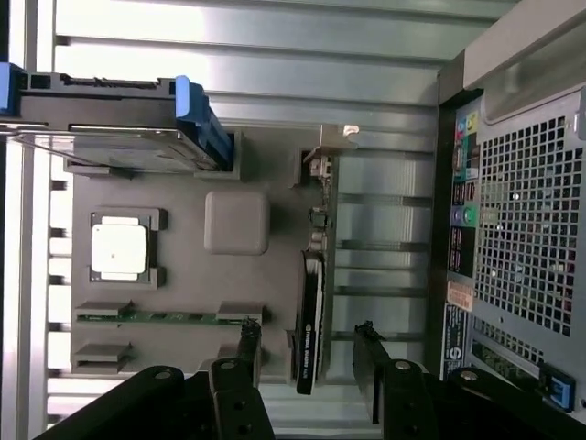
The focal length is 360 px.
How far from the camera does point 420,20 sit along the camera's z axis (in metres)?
0.307

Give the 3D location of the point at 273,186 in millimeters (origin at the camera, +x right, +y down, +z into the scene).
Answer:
(-16, -31, 301)

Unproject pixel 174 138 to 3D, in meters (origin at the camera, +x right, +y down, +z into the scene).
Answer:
(-0.053, -0.039, 0.163)

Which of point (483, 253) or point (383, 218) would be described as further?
point (383, 218)

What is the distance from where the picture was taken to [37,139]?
0.170 metres

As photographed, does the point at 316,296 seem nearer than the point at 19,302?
Yes

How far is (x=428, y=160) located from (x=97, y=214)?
278 mm

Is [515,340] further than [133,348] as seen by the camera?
No

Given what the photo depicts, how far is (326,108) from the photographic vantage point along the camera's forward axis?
1.007 ft

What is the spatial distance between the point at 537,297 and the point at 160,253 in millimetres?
265

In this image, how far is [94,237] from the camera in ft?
0.919

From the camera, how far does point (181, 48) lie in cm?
30.1

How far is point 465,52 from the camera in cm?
25.4

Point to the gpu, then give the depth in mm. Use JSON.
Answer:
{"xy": [311, 321], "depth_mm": 229}

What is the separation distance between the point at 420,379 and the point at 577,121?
159 mm

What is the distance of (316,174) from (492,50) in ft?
0.439

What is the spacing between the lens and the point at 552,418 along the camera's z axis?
78mm

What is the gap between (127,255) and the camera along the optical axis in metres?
0.282
